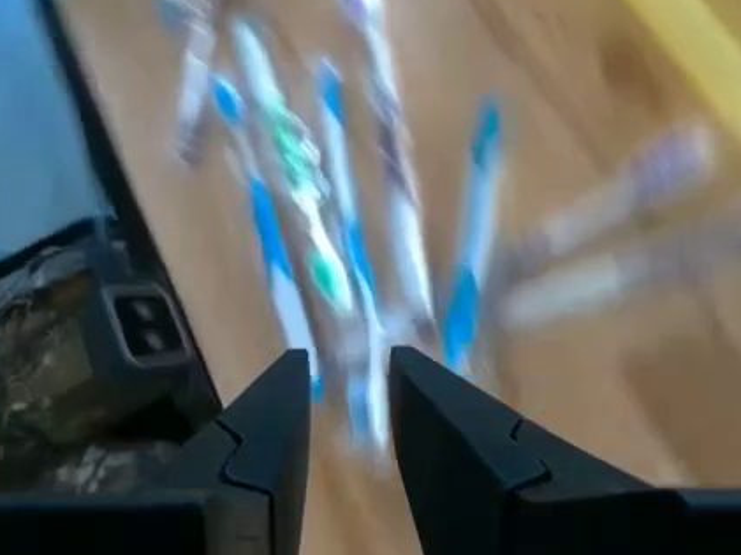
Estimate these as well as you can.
How far does the hand have to reach forward to get level with the blue-accented toothbrush located at <289, 310> in metres?
Answer: 0.159
Horizontal alignment with the blue-accented toothbrush located at <289, 310> requires moving which way, left or right?
Answer: left
